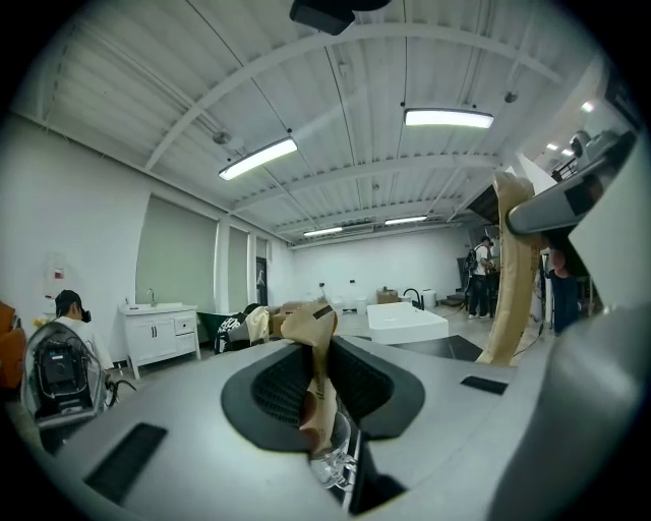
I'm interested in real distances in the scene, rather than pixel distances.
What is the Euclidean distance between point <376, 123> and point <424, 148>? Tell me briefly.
Roughly 0.96 m.
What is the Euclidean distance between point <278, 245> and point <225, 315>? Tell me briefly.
Roughly 3.18 m.
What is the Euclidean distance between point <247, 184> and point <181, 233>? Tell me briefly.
Roughly 1.50 m.
